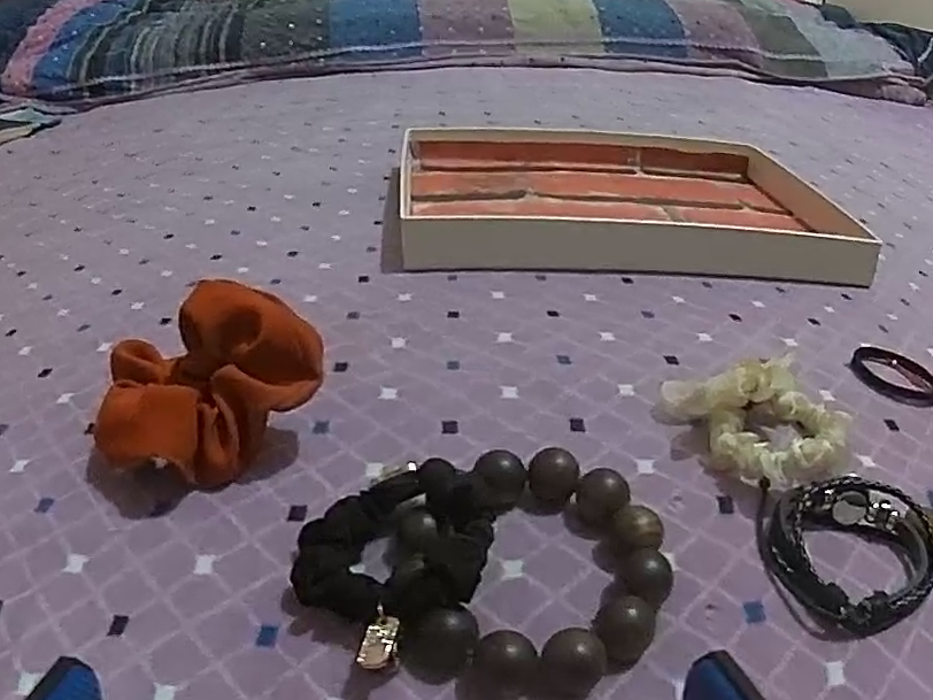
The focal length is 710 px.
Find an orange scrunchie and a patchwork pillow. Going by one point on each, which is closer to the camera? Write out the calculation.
Orange scrunchie: pixel (209, 398), depth ≈ 26.6 cm
Patchwork pillow: pixel (410, 36), depth ≈ 108.7 cm
Compare the depths: 26.6 < 108.7
Answer: orange scrunchie
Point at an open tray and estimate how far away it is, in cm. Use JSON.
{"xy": [629, 254], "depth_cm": 40.1}
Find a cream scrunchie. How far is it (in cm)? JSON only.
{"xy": [761, 415], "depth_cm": 27.7}
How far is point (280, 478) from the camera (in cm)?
27.0
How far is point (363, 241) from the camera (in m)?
0.462
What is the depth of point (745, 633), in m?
0.198
